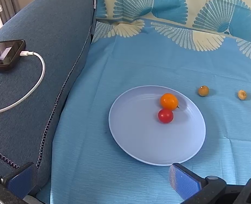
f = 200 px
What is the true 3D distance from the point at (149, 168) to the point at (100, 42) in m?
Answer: about 0.418 m
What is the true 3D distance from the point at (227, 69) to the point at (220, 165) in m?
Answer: about 0.319 m
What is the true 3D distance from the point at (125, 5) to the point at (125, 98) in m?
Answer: about 0.375 m
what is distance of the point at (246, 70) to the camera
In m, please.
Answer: about 0.548 m
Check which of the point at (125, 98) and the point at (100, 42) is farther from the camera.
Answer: the point at (100, 42)
